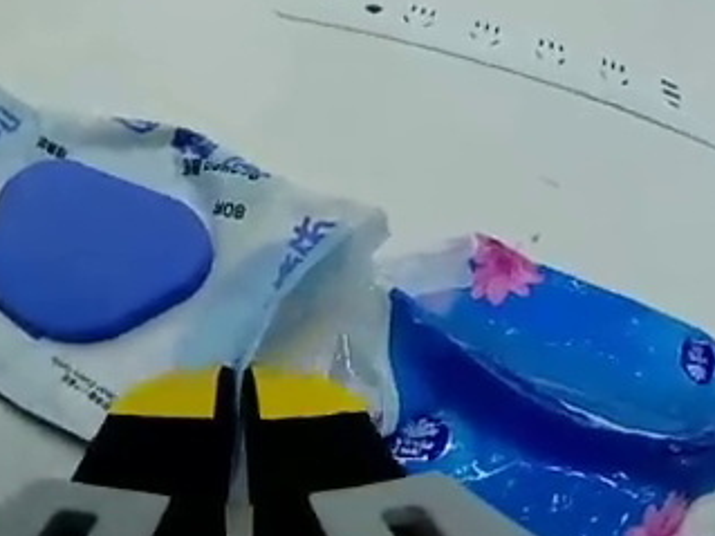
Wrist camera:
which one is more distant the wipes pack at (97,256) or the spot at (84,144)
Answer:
The spot at (84,144).
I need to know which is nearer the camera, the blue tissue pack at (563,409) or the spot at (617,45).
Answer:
The blue tissue pack at (563,409).
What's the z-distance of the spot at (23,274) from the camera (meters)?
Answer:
Roughly 0.144 m.
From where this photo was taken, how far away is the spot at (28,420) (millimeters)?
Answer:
Roughly 129 mm.
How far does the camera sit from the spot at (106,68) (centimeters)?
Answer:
Roughly 23.2 cm.
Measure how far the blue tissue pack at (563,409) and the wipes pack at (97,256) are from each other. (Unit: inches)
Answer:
Roughly 6.2 in.
